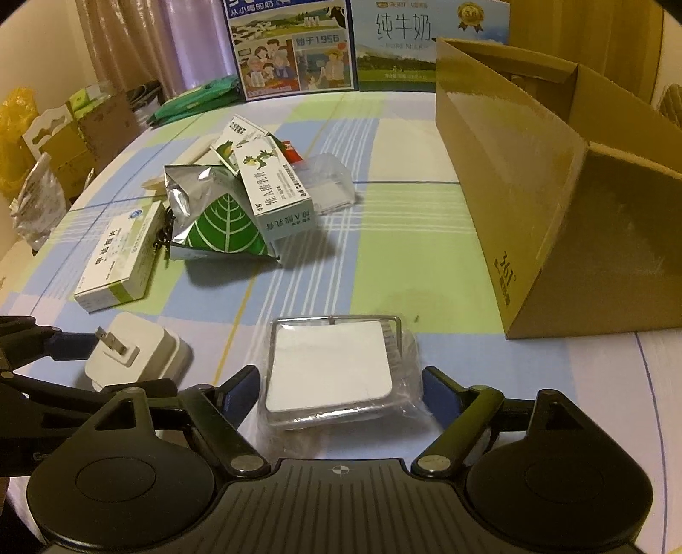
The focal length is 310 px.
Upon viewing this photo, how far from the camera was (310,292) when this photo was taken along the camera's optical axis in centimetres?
22.1

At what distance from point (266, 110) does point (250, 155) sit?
0.313m

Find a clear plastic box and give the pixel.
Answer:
(328,367)

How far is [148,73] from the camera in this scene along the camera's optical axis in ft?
3.899

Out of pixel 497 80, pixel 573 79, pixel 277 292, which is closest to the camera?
pixel 497 80

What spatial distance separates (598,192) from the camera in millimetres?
92

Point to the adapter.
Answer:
[137, 354]

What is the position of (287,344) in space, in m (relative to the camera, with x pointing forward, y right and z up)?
(0.143, -0.023, -0.022)

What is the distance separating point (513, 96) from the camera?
0.129 metres

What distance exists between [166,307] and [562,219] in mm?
262

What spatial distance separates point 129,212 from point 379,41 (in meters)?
0.472

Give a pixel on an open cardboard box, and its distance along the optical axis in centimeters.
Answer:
(512,179), 15.6 centimeters

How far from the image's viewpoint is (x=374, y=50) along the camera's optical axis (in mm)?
430

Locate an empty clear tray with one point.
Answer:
(328, 183)

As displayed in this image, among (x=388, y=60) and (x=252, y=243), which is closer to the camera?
(x=252, y=243)

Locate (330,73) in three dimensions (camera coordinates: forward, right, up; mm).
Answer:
(477, -16, 401)

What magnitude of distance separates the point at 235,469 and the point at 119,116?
1.510 m

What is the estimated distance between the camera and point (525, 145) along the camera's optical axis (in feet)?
0.427

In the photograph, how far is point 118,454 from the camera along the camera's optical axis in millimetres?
50

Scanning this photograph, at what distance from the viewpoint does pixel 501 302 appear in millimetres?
189

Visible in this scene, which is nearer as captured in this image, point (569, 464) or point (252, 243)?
point (569, 464)
